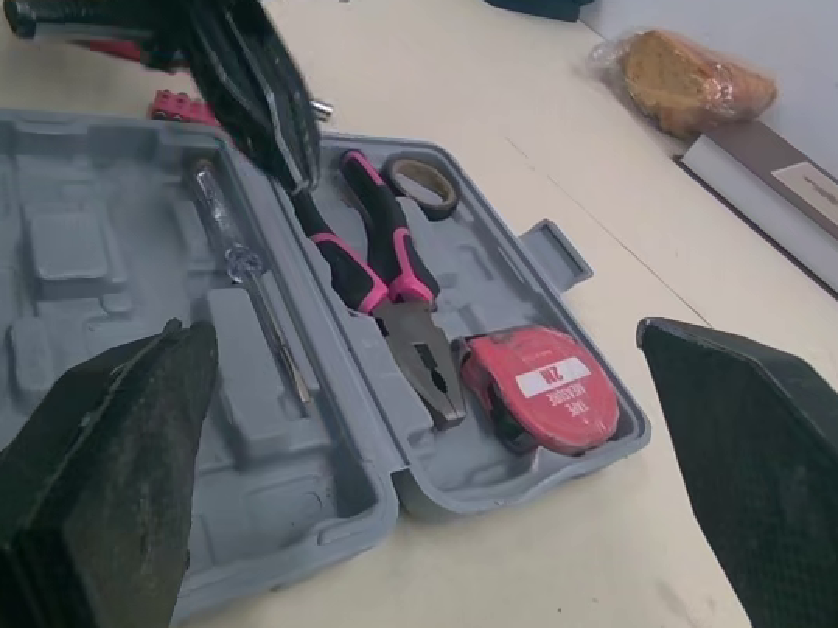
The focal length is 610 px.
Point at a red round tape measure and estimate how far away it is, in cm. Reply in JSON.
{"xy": [541, 387], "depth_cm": 23.9}
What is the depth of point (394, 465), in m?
0.20
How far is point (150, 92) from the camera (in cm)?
30.7
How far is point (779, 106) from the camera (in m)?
0.65
